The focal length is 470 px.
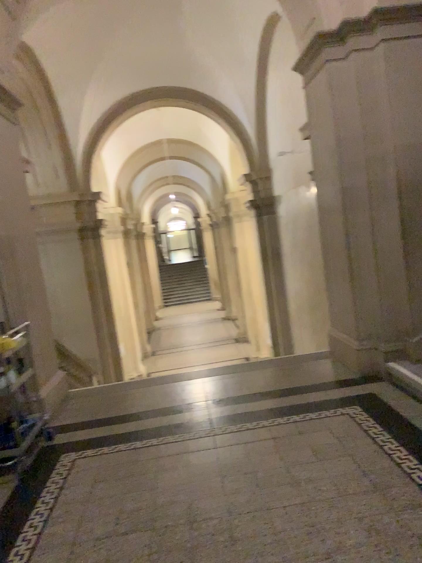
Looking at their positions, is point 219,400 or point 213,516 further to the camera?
point 219,400

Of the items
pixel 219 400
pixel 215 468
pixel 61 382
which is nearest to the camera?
pixel 215 468

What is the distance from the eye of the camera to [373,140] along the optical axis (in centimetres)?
393

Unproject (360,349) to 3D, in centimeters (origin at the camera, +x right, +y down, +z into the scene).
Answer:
(139, 65, 437)

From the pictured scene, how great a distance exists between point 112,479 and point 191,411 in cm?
110

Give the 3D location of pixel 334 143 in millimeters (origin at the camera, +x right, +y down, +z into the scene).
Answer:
(1091, -1221, 4172)

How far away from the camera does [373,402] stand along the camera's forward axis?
3600 millimetres

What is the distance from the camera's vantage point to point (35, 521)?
264cm

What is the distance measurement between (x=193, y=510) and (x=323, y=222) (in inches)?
115

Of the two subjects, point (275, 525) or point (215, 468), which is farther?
point (215, 468)

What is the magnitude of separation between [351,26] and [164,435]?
362cm

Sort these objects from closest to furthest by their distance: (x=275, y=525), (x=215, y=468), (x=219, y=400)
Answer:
(x=275, y=525)
(x=215, y=468)
(x=219, y=400)

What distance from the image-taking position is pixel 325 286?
188 inches

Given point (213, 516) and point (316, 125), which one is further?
point (316, 125)

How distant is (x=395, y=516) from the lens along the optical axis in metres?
2.24

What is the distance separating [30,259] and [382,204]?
3.16 metres

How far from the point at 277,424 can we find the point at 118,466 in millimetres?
1168

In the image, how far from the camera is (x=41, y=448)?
11.9 ft

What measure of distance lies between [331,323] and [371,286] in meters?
0.77

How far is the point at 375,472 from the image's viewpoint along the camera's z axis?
2.64 m

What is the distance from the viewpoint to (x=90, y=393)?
189 inches

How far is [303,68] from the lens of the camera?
441 cm

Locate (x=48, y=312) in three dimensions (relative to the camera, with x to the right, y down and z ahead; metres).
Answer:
(-1.66, 0.33, 4.75)
